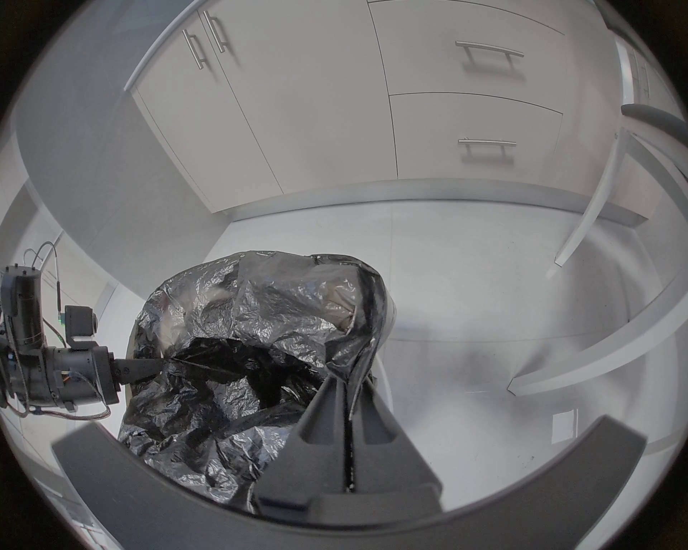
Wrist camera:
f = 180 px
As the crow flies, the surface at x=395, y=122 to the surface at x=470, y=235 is 13.8 in.
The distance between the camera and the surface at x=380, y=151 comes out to 16.6 in.
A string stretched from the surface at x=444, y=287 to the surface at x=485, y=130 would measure 15.6 in.
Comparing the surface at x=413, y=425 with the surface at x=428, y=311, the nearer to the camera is the surface at x=413, y=425.
